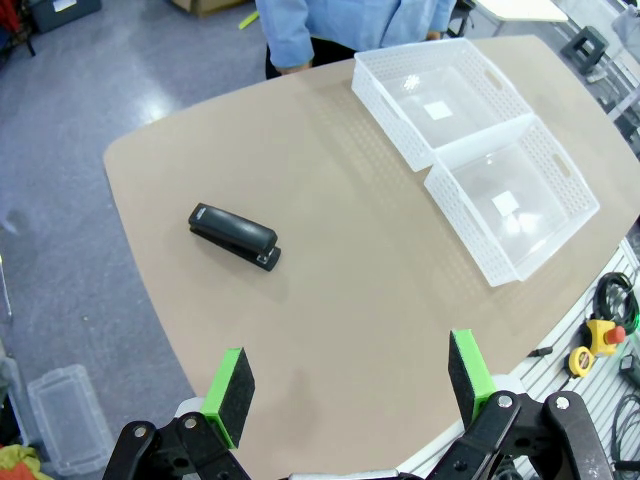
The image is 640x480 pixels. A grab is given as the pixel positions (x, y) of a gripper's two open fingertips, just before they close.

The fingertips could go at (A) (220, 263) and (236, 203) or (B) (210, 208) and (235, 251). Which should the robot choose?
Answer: A

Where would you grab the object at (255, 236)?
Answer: [[226, 259], [238, 211]]

